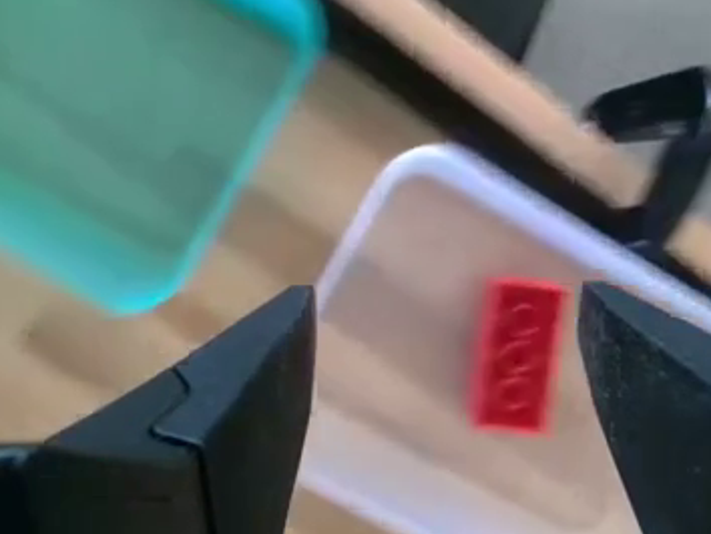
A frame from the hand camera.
- What's the left-right and up-down distance between where the gripper is pointing and the red block at (513, 376) in centimeters? Use signs: + is right and down.
= (4.3, 12.3)
- What advance is still needed to bring the fingertips level with the red block at (513, 376) in centimeters?
= 15.2
